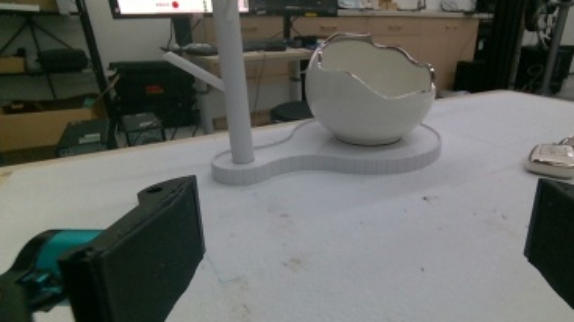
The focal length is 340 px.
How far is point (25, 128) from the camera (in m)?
1.86
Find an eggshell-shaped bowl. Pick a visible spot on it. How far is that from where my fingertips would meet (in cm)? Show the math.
Where the fingertips would meet: pixel (359, 194), depth ≈ 11.4 cm
Eggshell-shaped bowl: pixel (365, 108), depth ≈ 31.0 cm
Ahead = object depth - fingertip depth = 31.0 - 11.4 = 19.6 cm
Right of the fingertips ≈ 2.2 cm
Down from the fingertips ≈ -6.5 cm
Total distance = sqrt(ahead^2 + right^2 + down^2) = sqrt(19.6^2 + 2.2^2 + (-6.5)^2) = 20.8 cm
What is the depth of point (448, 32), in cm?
310.6
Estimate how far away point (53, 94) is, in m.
2.40
